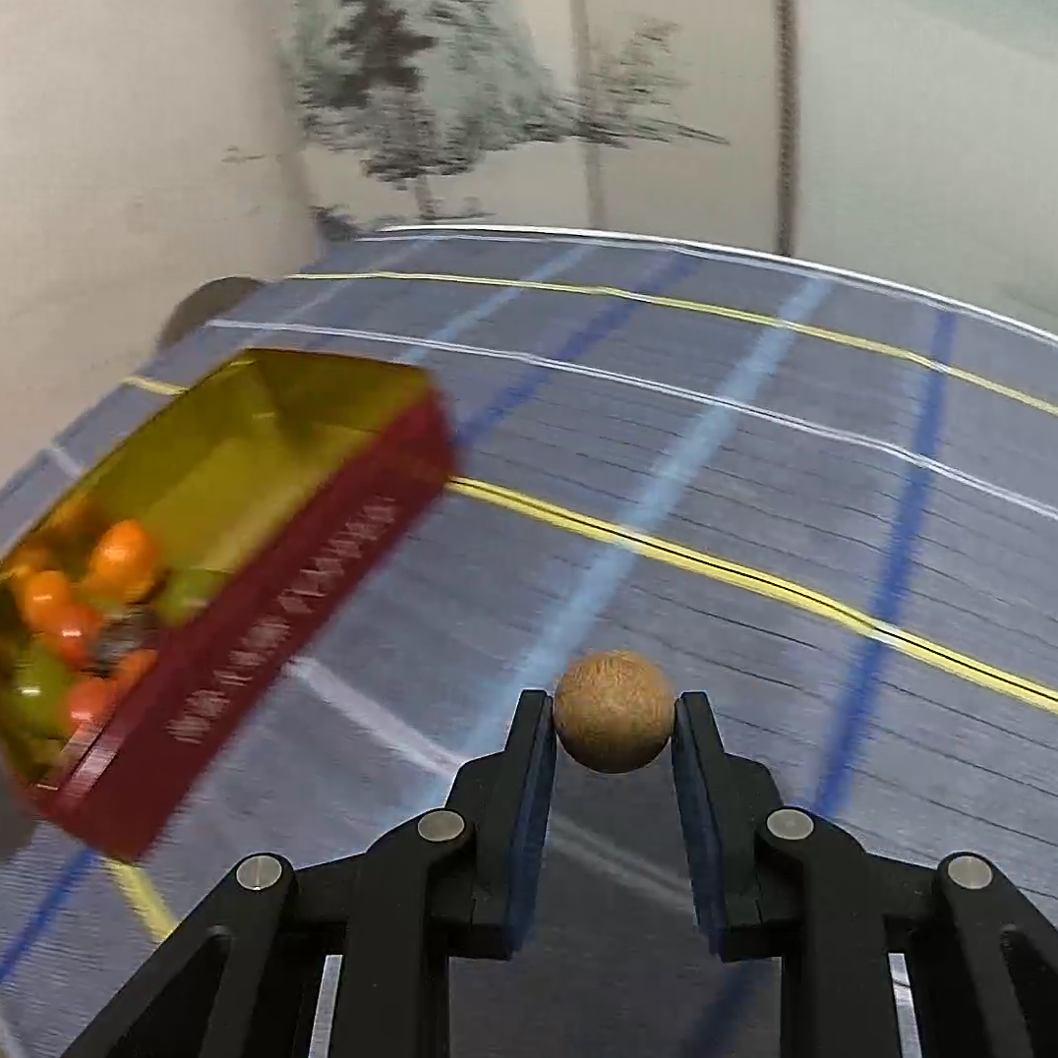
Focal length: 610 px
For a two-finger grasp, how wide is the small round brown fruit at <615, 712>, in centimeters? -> 2.3 centimeters
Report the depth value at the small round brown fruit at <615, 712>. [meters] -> 0.107 meters
